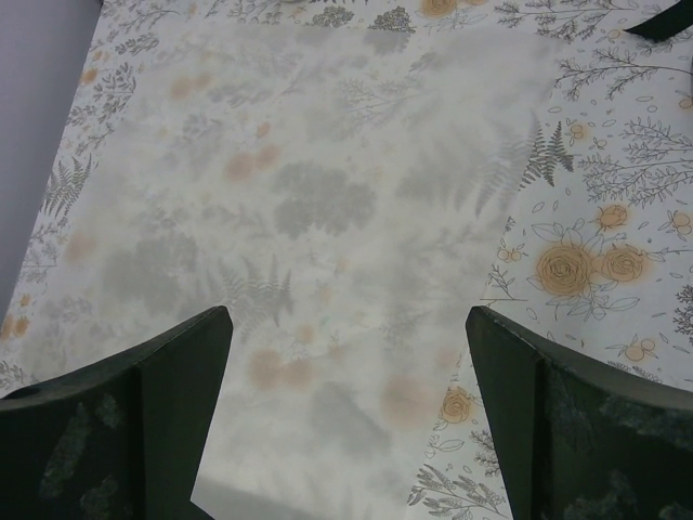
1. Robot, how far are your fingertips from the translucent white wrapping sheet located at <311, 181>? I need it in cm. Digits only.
32.9
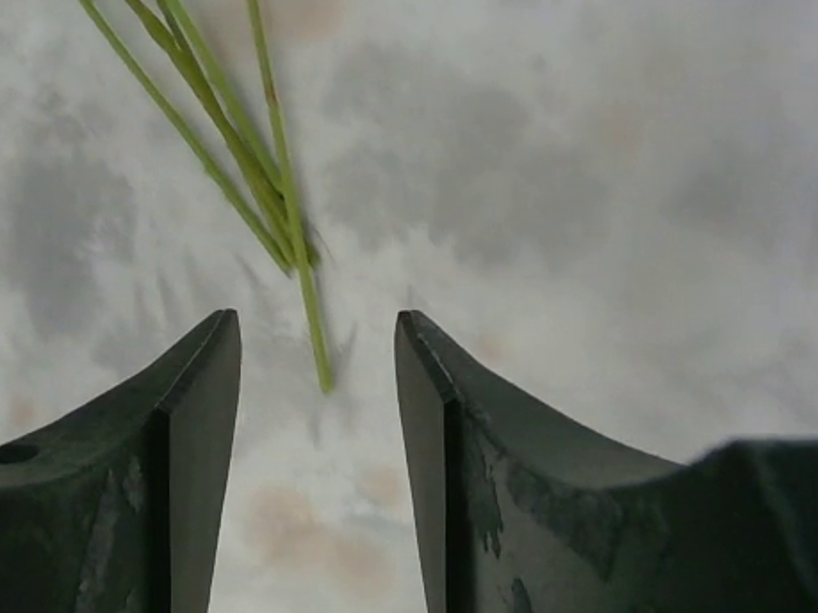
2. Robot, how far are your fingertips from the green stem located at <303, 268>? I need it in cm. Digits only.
15.9
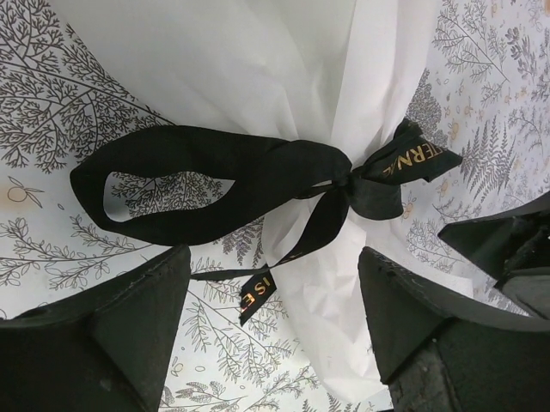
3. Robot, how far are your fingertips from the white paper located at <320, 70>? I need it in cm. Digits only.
8.3
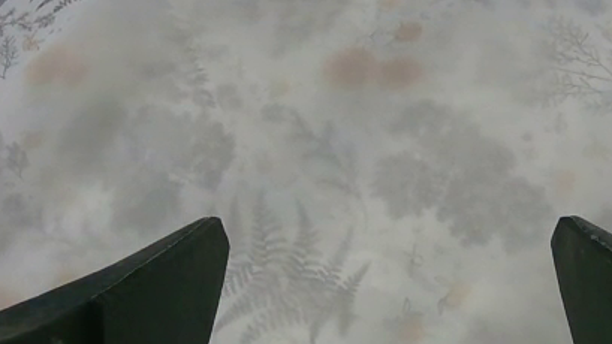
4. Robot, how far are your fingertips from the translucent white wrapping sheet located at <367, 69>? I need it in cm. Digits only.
30.0
